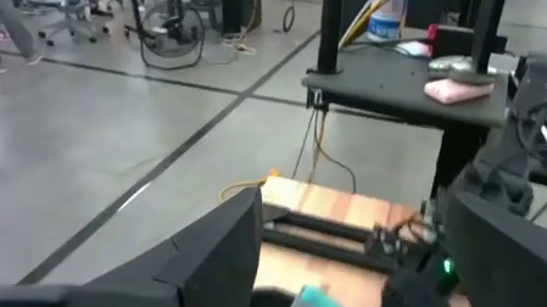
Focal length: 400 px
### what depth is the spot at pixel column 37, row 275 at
Approx. 1.77 m

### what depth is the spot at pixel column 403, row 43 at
Approx. 1.09 m

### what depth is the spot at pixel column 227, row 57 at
Approx. 3.83 m

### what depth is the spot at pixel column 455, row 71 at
Approx. 0.80 m

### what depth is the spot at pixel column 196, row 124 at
Approx. 2.78 m

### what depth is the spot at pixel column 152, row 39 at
Approx. 3.93 m

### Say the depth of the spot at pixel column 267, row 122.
Approx. 2.79 m

